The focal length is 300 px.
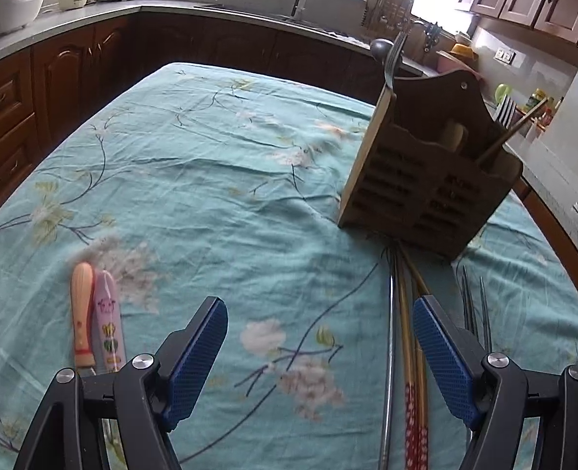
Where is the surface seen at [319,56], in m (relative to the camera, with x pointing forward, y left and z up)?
(1.180, -0.121, 0.797)

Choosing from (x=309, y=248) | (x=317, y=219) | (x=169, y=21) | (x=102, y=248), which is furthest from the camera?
(x=169, y=21)

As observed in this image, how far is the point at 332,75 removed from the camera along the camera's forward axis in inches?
48.86

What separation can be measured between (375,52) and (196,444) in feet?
1.098

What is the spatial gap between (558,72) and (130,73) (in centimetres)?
211.0

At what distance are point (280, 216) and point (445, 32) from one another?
200.7 cm

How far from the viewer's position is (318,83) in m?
1.276

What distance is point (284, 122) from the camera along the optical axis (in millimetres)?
427

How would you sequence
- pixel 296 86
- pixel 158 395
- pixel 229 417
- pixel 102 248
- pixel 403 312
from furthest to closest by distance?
pixel 296 86, pixel 403 312, pixel 102 248, pixel 229 417, pixel 158 395

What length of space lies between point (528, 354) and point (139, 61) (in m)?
1.688

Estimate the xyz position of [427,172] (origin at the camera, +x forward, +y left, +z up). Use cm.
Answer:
(23.8, -12.0, 5.4)

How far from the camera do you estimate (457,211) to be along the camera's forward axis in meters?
0.258

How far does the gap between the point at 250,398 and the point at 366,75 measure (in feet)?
4.597

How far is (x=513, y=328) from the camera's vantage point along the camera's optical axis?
24.6cm

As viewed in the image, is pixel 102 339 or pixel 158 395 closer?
pixel 158 395

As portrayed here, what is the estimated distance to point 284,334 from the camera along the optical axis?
0.201 m

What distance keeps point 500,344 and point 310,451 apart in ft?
0.694

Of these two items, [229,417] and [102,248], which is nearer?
[229,417]

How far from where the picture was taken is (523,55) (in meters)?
1.051

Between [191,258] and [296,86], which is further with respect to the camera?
[296,86]

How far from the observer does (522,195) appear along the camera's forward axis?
57.4 centimetres

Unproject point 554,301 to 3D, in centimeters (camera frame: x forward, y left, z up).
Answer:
(29.5, -36.9, -10.1)

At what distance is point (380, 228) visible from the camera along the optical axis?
0.289m
